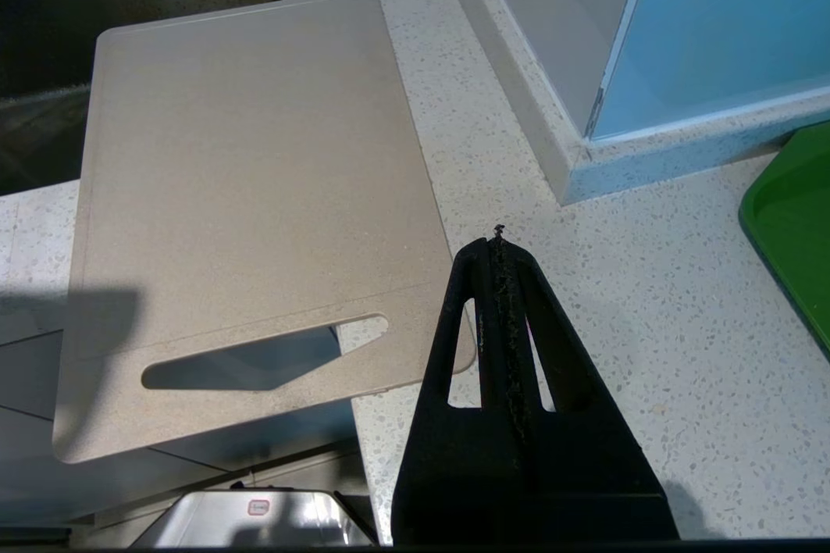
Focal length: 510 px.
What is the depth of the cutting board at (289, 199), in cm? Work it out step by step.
Physical size ≈ 26.1 cm
Edges: (74, 250), (425, 168)
Size in the image = √((425 - 74)² + (250 - 168)²) = 360 px
Distance = focal length · physical size / size in the image = 510 · 26.1 / 360 = 37.0 cm
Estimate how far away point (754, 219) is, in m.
0.352
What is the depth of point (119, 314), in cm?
33.3
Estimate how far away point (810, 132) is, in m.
0.364
